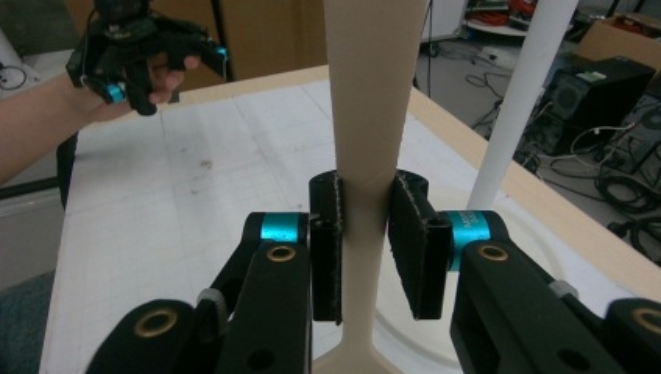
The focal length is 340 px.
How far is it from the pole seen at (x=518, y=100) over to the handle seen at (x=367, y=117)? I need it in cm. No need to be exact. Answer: 19 centimetres.
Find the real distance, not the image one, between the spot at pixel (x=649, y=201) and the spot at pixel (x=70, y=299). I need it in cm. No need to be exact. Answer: 177 centimetres.
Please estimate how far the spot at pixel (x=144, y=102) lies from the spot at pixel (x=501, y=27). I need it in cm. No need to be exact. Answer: 270 centimetres.
